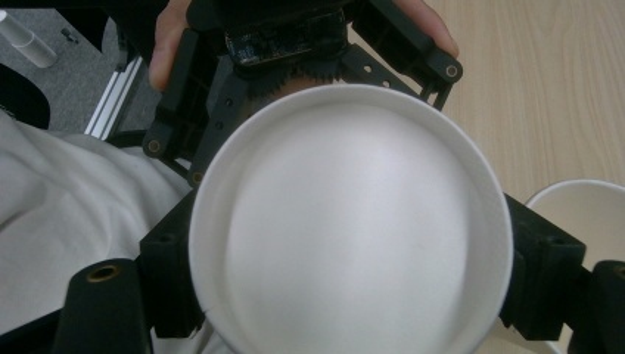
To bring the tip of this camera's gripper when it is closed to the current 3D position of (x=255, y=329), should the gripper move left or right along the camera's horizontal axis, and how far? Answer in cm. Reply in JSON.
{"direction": "left", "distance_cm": 2.1}

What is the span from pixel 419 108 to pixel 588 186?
0.14 m

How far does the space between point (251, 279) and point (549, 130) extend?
0.31 meters

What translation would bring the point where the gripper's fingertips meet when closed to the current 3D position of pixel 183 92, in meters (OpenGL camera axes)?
(-0.058, 0.039, -0.011)

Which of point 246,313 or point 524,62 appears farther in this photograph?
point 524,62

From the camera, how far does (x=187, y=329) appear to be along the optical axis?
2.71 inches

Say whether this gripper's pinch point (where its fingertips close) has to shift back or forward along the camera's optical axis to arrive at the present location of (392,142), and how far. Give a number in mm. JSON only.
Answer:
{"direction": "back", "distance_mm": 36}

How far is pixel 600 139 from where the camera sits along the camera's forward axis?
0.910ft

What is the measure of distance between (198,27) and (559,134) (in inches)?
12.04

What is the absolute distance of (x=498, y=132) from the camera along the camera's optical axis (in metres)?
0.28

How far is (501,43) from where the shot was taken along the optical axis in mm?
319

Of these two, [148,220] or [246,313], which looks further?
[148,220]

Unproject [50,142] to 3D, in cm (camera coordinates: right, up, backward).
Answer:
(-24.5, 3.2, -29.9)

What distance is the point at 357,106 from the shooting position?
0.08 meters

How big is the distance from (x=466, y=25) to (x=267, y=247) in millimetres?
351

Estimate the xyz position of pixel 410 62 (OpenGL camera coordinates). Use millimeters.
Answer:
(42, 49, -136)

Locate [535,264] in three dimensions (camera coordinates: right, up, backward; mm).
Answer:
(47, -19, -67)

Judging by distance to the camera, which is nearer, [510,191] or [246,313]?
[246,313]

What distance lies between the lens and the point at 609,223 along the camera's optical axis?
0.17m

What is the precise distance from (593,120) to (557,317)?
30.4cm

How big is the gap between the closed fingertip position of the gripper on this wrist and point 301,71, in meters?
0.06

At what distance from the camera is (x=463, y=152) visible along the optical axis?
0.241 ft

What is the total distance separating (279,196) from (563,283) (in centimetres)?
6.4

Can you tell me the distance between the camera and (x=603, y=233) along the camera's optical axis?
17.3cm

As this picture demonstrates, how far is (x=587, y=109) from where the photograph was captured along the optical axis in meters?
0.29
